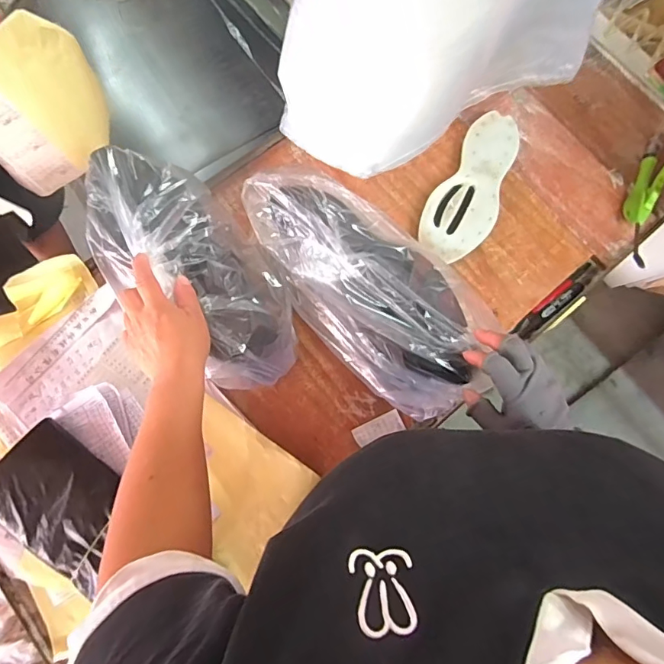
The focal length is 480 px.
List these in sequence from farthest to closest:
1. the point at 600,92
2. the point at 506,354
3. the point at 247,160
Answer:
1. the point at 600,92
2. the point at 247,160
3. the point at 506,354

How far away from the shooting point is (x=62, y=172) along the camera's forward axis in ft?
2.373

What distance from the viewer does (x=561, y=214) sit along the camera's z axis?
0.759 m

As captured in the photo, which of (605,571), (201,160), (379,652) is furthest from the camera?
(201,160)

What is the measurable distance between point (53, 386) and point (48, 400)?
0.019 meters

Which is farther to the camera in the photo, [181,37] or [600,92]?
[181,37]

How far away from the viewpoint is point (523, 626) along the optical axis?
0.196 meters

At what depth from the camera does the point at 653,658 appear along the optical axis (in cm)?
18.1

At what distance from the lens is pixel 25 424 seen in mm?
625

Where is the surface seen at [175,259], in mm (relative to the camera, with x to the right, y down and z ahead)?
(-164, -78, 490)

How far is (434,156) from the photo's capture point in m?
0.767

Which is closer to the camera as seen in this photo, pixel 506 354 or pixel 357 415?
pixel 506 354

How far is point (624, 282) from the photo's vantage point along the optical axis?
1456 millimetres

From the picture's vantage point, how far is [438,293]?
0.507m

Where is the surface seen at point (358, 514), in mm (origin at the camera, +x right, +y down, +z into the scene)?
(14, 95, 256)

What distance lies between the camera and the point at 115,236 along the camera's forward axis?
1.656 feet

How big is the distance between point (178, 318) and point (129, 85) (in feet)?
3.580

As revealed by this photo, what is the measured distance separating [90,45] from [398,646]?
1.565 meters

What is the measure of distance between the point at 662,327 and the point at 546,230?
3.218 ft

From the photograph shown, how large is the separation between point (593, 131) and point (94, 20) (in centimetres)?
129.4

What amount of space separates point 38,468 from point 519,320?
67.5cm

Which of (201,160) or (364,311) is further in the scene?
(201,160)

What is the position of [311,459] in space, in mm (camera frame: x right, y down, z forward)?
(-28, 168, 645)
